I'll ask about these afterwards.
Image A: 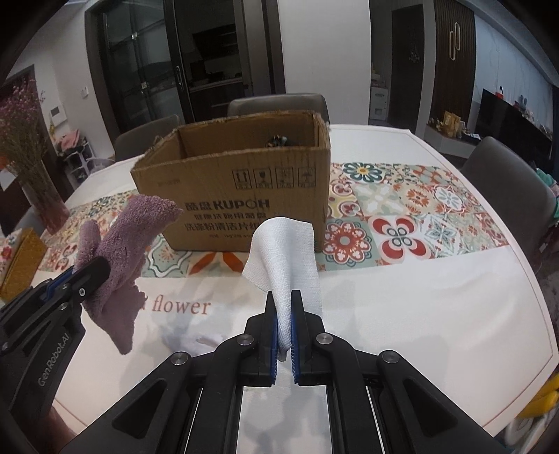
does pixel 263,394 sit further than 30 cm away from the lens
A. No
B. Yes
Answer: A
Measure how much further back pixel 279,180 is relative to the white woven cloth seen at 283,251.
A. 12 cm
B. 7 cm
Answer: B
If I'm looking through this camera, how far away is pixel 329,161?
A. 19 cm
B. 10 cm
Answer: A
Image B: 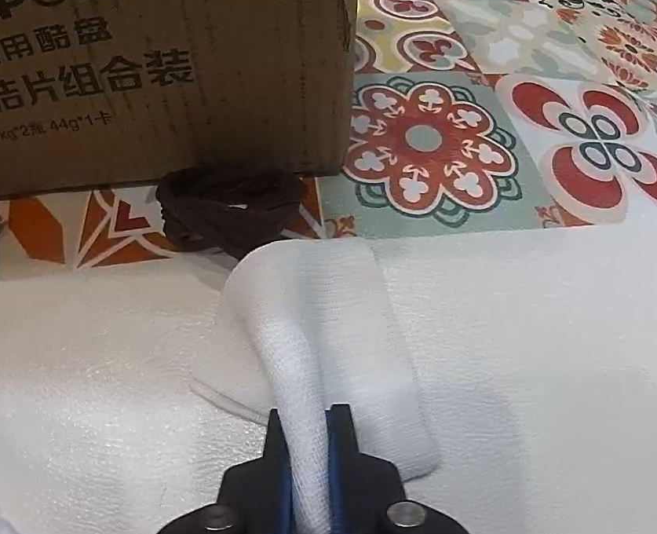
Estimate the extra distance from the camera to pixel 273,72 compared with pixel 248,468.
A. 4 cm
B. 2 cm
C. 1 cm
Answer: A
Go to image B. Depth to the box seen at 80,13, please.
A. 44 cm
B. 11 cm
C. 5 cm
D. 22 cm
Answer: B
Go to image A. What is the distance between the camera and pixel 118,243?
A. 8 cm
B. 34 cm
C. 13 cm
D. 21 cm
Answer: C
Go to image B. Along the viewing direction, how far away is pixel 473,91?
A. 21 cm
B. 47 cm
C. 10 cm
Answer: A
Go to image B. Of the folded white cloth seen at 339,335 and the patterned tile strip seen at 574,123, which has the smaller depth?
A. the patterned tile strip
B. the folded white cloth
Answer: B
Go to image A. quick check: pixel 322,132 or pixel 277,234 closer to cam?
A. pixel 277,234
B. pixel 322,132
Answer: A
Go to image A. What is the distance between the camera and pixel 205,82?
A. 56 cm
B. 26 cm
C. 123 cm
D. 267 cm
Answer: D
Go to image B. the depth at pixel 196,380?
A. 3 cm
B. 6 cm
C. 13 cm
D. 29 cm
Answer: C
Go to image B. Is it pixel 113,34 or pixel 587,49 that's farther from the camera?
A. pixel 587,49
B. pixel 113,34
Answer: A
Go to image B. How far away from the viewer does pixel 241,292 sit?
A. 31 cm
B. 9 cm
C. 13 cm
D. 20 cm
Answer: C
